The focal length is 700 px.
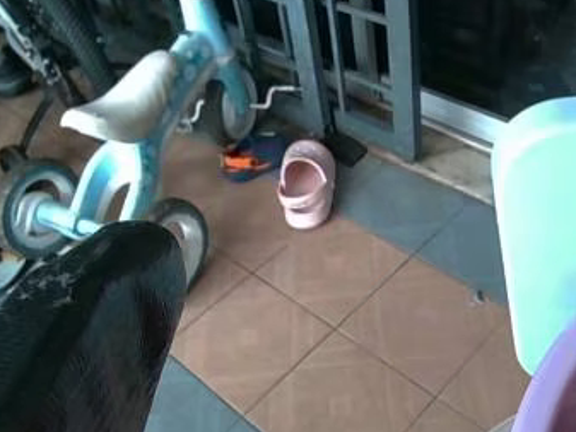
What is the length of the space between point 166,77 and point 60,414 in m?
1.19

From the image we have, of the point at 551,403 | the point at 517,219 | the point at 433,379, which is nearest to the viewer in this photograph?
the point at 551,403

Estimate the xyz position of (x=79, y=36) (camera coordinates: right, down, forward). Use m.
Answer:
(-0.369, -0.321, 1.282)

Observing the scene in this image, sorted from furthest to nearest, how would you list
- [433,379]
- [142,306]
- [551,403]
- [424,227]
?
[424,227] → [433,379] → [551,403] → [142,306]

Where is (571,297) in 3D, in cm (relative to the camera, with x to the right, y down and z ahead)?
(16.2, 4.7, 38.3)

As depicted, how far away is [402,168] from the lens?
131.1cm

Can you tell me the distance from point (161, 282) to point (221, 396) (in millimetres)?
984

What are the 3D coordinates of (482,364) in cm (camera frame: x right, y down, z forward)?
(28.3, 21.6, 99.1)

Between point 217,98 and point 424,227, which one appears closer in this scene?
point 424,227

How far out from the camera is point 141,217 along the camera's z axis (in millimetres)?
1164

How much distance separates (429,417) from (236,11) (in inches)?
34.14

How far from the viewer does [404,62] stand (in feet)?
3.84

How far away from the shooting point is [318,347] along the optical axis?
3.495ft

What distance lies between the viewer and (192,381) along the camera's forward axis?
1.07 meters

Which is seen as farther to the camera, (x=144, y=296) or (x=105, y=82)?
(x=105, y=82)

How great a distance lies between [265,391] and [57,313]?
3.254 feet

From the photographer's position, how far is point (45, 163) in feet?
4.15

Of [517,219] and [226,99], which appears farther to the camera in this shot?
[226,99]

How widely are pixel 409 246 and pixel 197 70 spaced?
49.1 centimetres

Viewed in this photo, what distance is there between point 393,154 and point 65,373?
1296mm

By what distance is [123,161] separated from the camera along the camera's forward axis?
3.976 ft

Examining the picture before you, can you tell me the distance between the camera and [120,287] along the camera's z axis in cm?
8.1

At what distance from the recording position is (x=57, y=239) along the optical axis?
1298 mm
